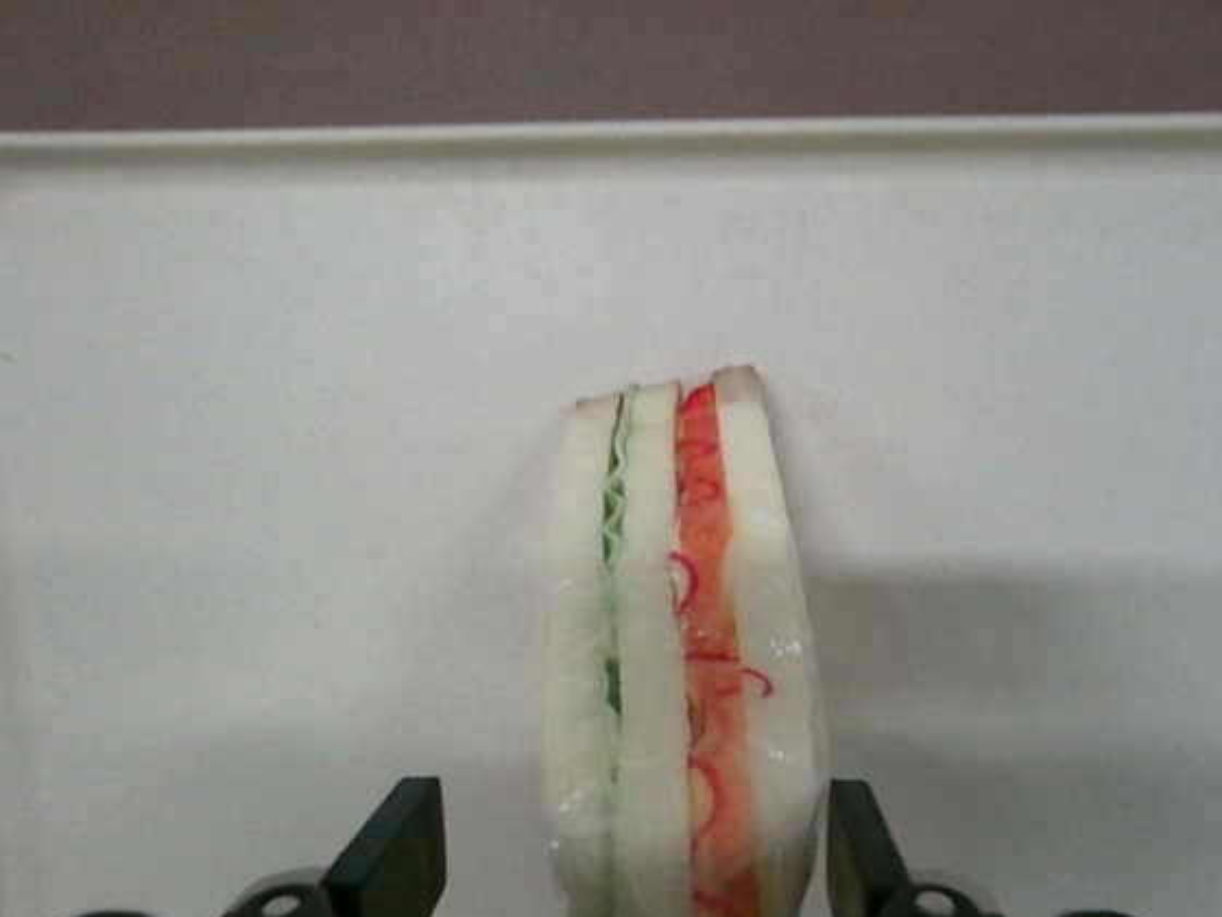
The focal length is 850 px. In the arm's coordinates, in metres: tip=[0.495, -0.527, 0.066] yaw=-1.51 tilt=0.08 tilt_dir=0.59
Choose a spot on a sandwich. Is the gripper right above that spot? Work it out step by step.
Sandwich: at (681, 701)
Going straight down, the gripper lands at: (641, 806)
Offset right in the image ≈ 0.008 m
Offset up in the image ≈ 0.023 m
Image right, in the arm's axes = (cos(yaw), sin(yaw)) = (cos(-1.51), sin(-1.51)) = (0.061, -0.998)
Image up, in the arm's axes = (-sin(yaw), cos(yaw)) = (0.998, 0.061)
Move = offset right × image right + offset up × image up = 0.008 × (0.061, -0.998) + 0.023 × (0.998, 0.061) = (0.023, -0.007) m
Target = tip + move = (0.495, -0.527) + (0.023, -0.007) = (0.518, -0.534) m
Distance to move = √(0.023² + (-0.007)²) = 0.024 m
Lined up (within 0.02 m)? 0.024 ≥ 0.02, so no
